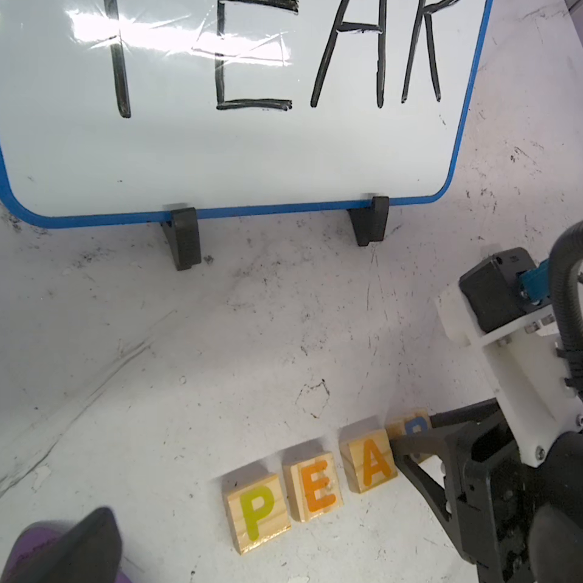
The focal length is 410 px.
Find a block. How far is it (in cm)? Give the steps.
Location: (257, 506)
Opposite edges: (230, 522), (287, 504)
Size in pixels = √((287 − 230)² + (522 − 504)²) = 60 px
Real size ≈ 3.1 cm
Distance = focal length × real size / size in pixels = 410 × 3.1 / 60 = 21.2 cm
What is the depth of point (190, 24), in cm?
20.4
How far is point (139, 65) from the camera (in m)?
0.20
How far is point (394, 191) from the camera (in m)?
0.31
